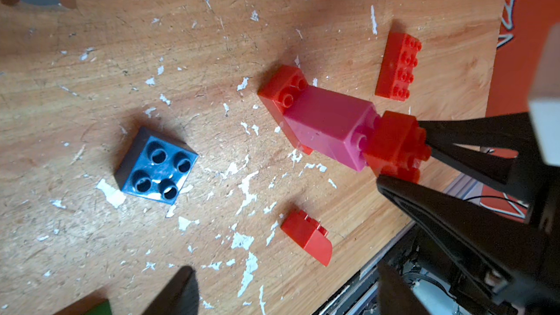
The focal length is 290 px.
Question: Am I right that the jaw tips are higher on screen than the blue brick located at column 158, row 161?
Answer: no

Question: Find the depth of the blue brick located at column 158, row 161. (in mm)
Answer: 159

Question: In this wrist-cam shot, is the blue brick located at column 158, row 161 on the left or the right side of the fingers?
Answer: left

